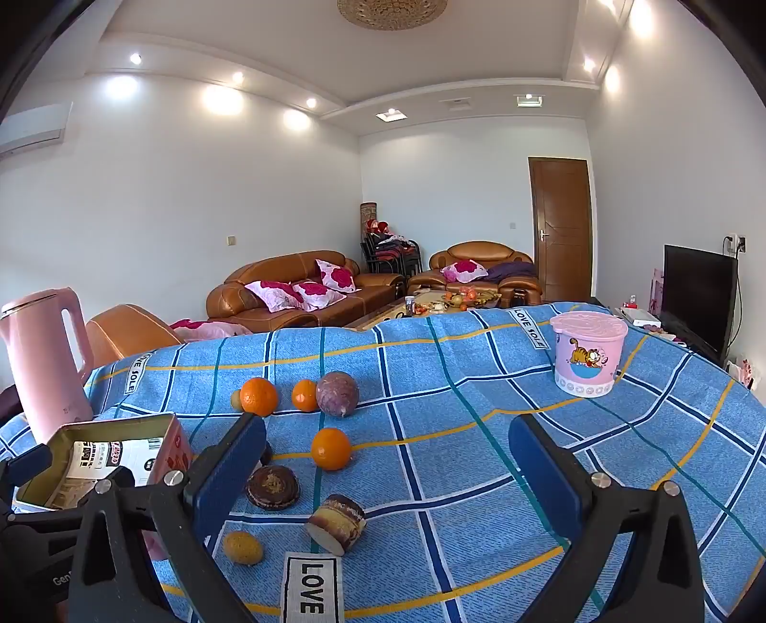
**In this image, would the purple round fruit at pixel (x=336, y=388) be right or left of the blue checked cloth at pixel (x=456, y=541)?**
left

**Relative to where the small tan-brown round fruit at pixel (x=243, y=548) is, is the purple round fruit at pixel (x=336, y=388) closer to the lens or farther from it?**
farther

**For a robot that picked up the blue checked cloth at pixel (x=456, y=541), which way would it carry it to reach the small tan-brown round fruit at pixel (x=243, y=548), left or right in the frame?**
left

**Is the purple round fruit at pixel (x=336, y=388) thinner than 0.9 in in width?**
no

**Determine whether the small tan-brown round fruit at pixel (x=243, y=548) is down or up from the purple round fruit at pixel (x=336, y=388) in the image.**
down

**For moving the purple round fruit at pixel (x=336, y=388) to the blue checked cloth at pixel (x=456, y=541), state the direction in the image: up or down.**
down

**How does the blue checked cloth at pixel (x=456, y=541) compare with the purple round fruit at pixel (x=336, y=388) in distance from the camera? Answer farther or closer.**
closer

